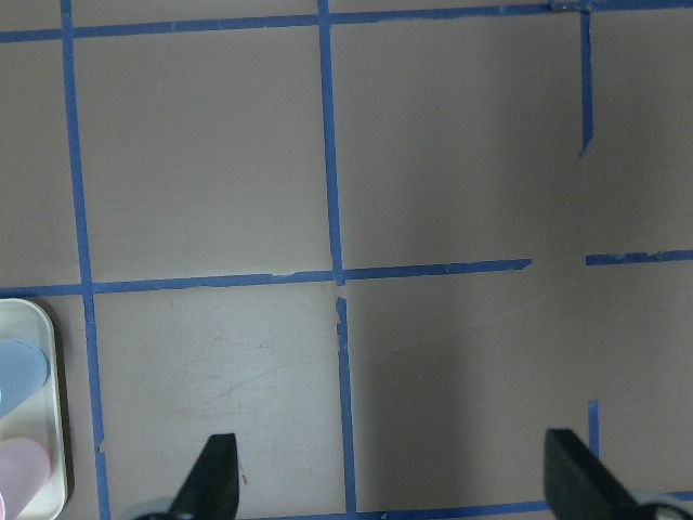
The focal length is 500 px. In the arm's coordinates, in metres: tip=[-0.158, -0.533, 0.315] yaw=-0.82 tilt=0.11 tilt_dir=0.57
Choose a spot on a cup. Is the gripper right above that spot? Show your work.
Cup: at (23, 360)
Where the gripper would land: (359, 318)
Gap right in the picture: about -0.303 m
Gap up in the picture: about -0.027 m
Picture right, in the arm's axes = (cos(yaw), sin(yaw)) = (cos(-0.82), sin(-0.82)) = (0.682, -0.731)
Picture up, in the arm's axes = (-sin(yaw), cos(yaw)) = (0.731, 0.682)
Move = gap right * picture right + gap up * picture up = -0.303 * (0.682, -0.731) + (-0.027) * (0.731, 0.682) = (-0.226, 0.203) m
Goal = tip + move = (-0.158, -0.533) + (-0.226, 0.203) = (-0.384, -0.330) m
Length of the move = sqrt((-0.226)^2 + 0.203^2) = 0.304 m
Lined up (within 0.02 m)? 0.304 >= 0.02, so no
